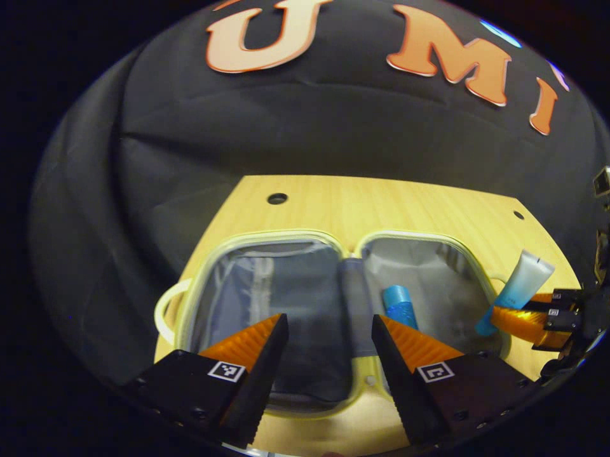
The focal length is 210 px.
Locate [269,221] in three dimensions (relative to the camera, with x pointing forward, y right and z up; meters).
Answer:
(0.497, -0.088, 0.019)

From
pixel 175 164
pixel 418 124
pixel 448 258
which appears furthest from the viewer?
pixel 175 164

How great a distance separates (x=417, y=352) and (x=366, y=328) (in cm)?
15.0

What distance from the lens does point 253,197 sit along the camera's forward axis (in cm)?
59.1

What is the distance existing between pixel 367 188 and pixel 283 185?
0.27 meters

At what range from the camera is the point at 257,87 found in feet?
1.26

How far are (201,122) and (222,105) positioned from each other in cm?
8.8

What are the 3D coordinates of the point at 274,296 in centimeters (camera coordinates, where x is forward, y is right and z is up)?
(29.5, -4.9, -11.7)

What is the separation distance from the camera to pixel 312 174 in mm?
627

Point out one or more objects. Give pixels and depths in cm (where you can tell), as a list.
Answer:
- tube [516, 288]
- blue bottle [400, 306]: 26.9 cm
- small suitcase [255, 238]: 35.0 cm
- wooden table [370, 203]: 54.8 cm

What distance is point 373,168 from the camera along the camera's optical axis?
58.8cm

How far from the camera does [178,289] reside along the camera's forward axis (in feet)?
1.00

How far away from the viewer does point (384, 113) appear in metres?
0.42

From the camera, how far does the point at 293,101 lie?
0.42 m

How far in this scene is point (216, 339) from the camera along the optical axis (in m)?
0.25

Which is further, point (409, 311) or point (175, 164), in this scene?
point (175, 164)

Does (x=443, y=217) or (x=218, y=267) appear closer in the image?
(x=218, y=267)

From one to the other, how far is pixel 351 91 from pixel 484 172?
0.56 m
